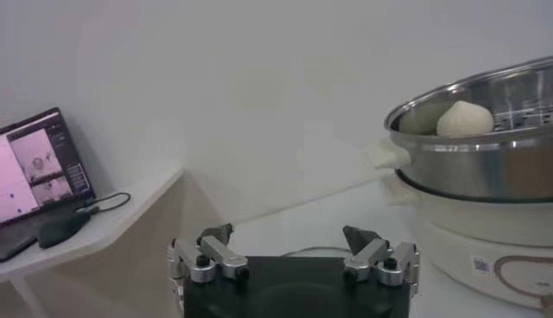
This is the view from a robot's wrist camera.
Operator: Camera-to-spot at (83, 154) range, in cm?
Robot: 78.1 cm.
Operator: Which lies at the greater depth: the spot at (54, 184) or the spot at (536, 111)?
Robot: The spot at (54, 184).
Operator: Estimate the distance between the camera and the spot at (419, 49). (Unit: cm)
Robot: 65.3 cm.
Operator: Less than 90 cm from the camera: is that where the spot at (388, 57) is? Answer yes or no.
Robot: Yes.
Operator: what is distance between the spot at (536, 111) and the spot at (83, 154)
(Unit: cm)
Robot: 99.5 cm.
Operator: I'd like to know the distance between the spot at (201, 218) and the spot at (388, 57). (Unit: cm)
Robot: 64.1 cm.
